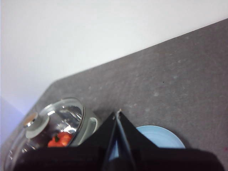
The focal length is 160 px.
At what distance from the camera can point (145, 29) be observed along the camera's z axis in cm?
72.4

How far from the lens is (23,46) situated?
0.95 metres

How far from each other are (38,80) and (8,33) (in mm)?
343

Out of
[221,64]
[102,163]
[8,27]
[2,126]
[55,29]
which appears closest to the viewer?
[102,163]

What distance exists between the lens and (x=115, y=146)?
0.12 meters

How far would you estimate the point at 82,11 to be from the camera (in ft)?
2.40

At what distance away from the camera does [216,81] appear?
0.43 metres

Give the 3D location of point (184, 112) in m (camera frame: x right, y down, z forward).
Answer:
(0.175, 0.070, 0.413)

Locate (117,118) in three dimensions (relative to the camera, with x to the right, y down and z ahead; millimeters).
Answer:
(0, 24, 113)

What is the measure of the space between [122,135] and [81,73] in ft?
2.93

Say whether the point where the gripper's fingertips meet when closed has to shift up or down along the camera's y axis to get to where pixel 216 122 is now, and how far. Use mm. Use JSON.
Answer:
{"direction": "down", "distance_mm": 58}

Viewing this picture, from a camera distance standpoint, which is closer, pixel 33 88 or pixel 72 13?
pixel 72 13

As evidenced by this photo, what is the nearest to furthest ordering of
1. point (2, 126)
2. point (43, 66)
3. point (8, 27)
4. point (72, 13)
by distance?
point (72, 13)
point (8, 27)
point (43, 66)
point (2, 126)

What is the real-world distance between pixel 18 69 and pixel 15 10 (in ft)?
1.37

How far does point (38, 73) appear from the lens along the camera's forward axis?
1.08m

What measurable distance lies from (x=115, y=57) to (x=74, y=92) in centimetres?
28.4

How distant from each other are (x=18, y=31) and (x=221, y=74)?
38.41 inches

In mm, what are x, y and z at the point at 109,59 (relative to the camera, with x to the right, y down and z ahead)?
(-40, -139, 877)

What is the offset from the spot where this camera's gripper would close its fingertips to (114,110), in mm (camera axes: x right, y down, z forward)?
(-9, 61, 427)

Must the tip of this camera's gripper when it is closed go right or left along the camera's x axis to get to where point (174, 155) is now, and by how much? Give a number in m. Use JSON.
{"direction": "right", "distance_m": 0.019}

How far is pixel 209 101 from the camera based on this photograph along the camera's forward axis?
400 millimetres

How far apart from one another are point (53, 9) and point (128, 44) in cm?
38.9

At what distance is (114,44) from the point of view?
31.91 inches

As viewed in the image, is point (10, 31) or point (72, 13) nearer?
point (72, 13)

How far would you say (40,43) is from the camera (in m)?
0.90

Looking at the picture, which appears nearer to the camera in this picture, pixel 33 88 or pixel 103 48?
pixel 103 48

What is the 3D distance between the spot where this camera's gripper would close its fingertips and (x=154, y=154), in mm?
80
